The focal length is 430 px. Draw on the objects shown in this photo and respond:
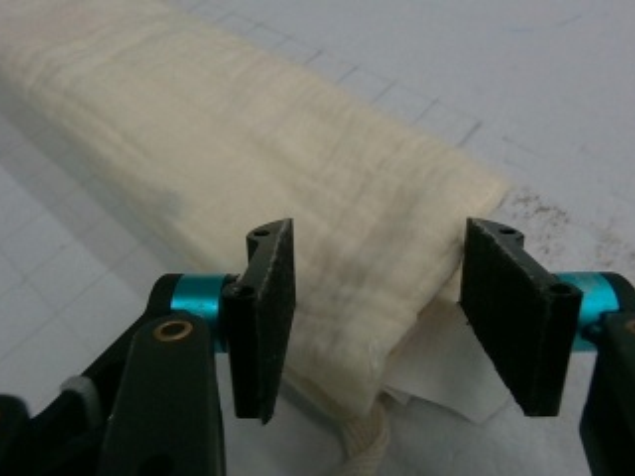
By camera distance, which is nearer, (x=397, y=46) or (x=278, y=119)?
(x=278, y=119)

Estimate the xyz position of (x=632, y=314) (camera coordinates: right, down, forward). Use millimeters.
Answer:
(50, 12, 67)

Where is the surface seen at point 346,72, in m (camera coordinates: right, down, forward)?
(0.012, -0.071, 0.183)

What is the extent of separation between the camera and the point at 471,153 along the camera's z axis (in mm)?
151

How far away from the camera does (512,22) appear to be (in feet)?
0.635

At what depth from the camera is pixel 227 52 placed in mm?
174

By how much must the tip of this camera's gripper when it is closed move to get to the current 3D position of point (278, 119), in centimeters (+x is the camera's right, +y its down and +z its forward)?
(-2.6, -4.8, 3.3)

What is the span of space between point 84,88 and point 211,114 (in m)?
0.055

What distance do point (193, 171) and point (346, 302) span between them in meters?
0.079

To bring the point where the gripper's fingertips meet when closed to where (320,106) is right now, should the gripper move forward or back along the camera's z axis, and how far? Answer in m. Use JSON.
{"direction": "forward", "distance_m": 0.033}

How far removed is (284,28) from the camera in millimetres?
206

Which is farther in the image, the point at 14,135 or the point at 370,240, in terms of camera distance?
the point at 14,135

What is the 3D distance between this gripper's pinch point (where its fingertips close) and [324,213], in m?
0.020

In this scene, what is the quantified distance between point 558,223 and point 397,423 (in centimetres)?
8.0

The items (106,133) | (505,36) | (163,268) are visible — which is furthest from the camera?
(505,36)

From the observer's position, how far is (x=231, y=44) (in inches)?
7.02

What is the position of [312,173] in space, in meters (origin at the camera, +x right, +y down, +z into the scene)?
(-0.001, -0.019, 0.128)

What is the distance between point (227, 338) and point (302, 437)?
49 millimetres

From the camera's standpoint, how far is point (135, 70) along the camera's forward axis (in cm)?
17.7

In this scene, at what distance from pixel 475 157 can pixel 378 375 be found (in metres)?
0.092

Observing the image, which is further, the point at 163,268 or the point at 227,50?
the point at 227,50

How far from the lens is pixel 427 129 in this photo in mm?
159

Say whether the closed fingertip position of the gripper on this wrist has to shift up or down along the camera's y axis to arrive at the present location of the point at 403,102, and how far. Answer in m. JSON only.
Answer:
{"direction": "up", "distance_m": 0.062}

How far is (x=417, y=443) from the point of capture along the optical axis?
10.1cm

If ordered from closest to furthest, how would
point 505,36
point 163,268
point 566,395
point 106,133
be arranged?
point 566,395 → point 163,268 → point 106,133 → point 505,36

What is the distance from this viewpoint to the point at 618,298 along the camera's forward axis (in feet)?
0.236

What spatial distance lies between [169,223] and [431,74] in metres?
0.120
